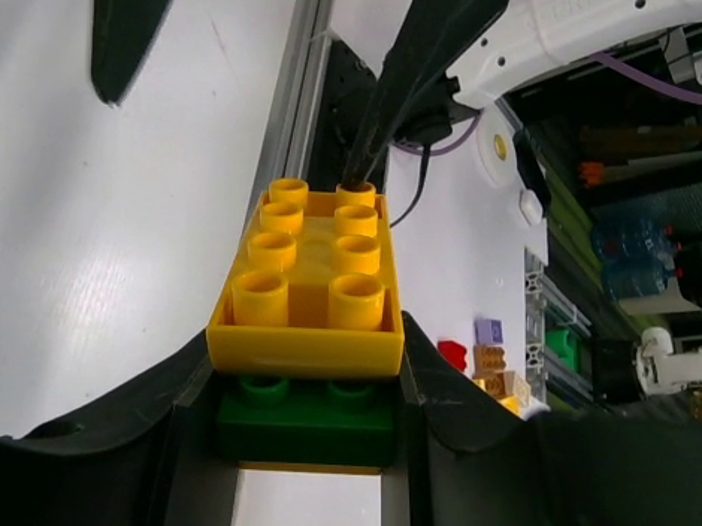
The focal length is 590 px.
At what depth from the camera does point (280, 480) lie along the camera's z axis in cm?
45.1

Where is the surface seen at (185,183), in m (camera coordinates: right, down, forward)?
(-0.125, -0.061, 0.439)

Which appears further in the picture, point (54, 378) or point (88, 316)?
point (88, 316)

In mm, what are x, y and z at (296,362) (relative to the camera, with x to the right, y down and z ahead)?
(-9, 17, 98)

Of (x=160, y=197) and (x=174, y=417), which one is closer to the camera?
(x=174, y=417)

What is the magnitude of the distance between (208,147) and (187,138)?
2.0 centimetres

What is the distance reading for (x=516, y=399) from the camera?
77.8cm

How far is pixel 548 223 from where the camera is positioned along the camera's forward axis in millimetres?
3686

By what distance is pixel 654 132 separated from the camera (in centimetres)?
415.1

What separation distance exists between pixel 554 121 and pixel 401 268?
394.5cm

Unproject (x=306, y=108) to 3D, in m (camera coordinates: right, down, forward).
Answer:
(-0.043, -0.150, 0.567)

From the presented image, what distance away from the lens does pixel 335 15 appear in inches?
24.75

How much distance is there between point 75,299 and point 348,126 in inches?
12.71

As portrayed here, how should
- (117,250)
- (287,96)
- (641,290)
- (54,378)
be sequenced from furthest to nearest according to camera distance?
(641,290)
(287,96)
(117,250)
(54,378)

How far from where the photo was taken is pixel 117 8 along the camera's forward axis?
12.2 centimetres

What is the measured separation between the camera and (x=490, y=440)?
0.228 feet

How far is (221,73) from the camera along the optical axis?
1.608 feet

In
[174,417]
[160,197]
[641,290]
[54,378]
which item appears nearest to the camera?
[174,417]

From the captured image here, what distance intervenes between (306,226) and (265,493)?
1.193ft

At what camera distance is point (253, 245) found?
0.110 meters

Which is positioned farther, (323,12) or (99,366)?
(323,12)

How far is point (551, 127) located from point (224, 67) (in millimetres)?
4029

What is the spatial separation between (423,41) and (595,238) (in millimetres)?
4681
